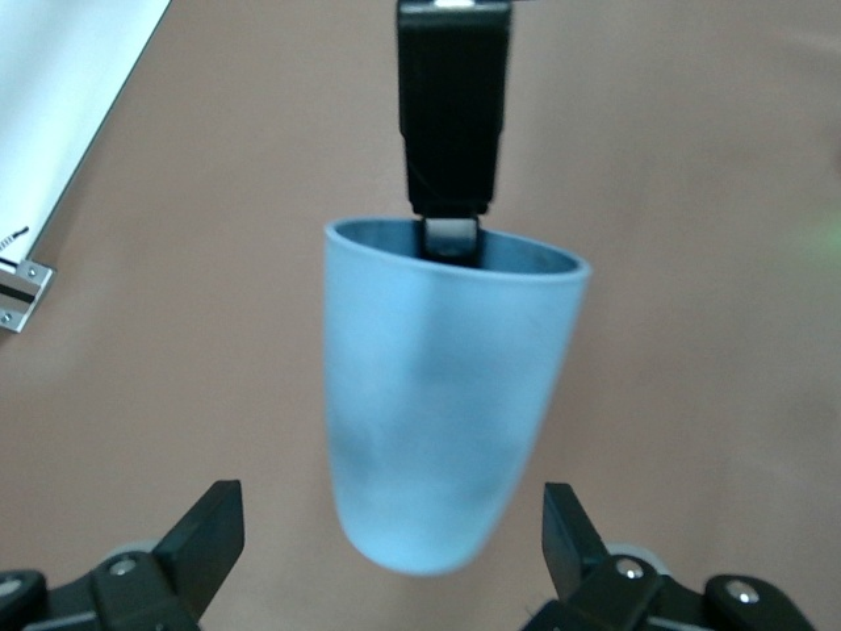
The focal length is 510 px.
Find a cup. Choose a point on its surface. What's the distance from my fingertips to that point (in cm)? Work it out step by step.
Where the fingertips would meet: at (392, 513), depth ≈ 16.4 cm
Cup: at (444, 354), depth ≈ 20.3 cm
Ahead = object depth − fingertip depth = 20.3 − 16.4 = 3.9 cm
Right of the fingertips ≈ 1.8 cm
Down from the fingertips ≈ -4.9 cm
Distance = √(ahead² + right² + down²) = √(3.9² + 1.8² + (-4.9)²) = 6.5 cm
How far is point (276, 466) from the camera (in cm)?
55.7
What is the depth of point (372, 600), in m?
0.533
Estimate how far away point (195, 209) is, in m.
0.616
